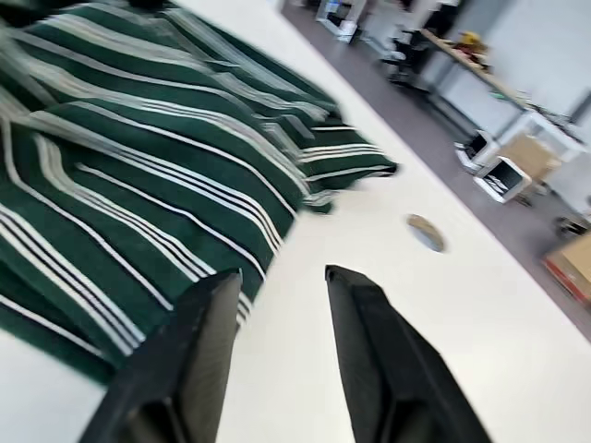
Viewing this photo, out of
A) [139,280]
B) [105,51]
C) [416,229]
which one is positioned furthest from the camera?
[416,229]

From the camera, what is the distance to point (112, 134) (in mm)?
170

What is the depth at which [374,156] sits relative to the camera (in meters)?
0.28

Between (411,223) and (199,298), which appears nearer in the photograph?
(199,298)

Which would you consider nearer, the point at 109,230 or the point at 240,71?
the point at 109,230

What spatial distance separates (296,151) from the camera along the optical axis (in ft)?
0.86

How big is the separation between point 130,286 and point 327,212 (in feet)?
0.56

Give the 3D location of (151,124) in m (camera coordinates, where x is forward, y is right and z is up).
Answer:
(0.179, -0.090, 0.074)

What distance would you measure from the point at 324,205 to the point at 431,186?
199mm

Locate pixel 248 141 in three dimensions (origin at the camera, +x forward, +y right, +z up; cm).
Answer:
(18.8, -3.0, 6.6)

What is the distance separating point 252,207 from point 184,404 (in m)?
0.13

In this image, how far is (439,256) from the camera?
0.28 meters

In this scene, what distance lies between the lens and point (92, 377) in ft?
0.40

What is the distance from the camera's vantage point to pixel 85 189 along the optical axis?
156 mm

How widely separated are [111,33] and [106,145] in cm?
11.3

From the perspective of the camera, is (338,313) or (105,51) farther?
(105,51)

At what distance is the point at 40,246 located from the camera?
0.13 m

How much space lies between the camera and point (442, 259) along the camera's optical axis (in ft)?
0.93

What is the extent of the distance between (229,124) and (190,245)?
91mm

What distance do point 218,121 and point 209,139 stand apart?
0.059 feet

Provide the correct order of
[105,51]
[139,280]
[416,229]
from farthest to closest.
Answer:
[416,229] → [105,51] → [139,280]

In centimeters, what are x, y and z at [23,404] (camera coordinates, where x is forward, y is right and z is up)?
(10.8, -10.7, -6.5)

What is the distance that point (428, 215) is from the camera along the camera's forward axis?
0.32 m
